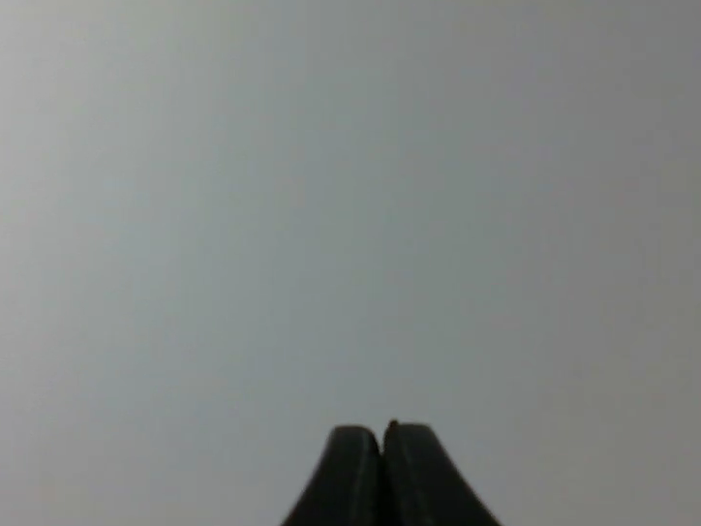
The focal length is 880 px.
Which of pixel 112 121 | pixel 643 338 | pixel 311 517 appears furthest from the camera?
pixel 112 121

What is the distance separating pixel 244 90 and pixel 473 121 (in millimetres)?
107

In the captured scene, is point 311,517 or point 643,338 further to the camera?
point 643,338

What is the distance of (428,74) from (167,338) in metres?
0.166

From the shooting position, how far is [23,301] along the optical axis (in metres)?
0.419

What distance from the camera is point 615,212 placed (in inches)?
14.04

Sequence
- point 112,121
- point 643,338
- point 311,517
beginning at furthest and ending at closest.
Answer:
point 112,121 → point 643,338 → point 311,517

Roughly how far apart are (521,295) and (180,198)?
161 mm

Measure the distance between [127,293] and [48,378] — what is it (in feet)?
0.179

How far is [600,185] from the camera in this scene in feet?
1.178

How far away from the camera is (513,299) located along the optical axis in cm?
36.2

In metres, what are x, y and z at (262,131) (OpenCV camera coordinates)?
(-0.040, -0.060, 0.399)

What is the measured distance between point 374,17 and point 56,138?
0.163 metres

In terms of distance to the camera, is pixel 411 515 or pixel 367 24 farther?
pixel 367 24

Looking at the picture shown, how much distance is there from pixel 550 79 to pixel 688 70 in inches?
2.14

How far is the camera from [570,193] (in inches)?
14.24

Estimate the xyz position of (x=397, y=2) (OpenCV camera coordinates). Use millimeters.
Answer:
(21, -115, 389)

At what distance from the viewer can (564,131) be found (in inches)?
14.36

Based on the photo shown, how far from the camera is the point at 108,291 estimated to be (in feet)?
1.341

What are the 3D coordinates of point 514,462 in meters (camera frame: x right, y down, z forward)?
(0.066, 0.081, 0.355)

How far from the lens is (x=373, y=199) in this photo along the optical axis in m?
0.382

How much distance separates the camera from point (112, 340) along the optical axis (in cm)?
40.6
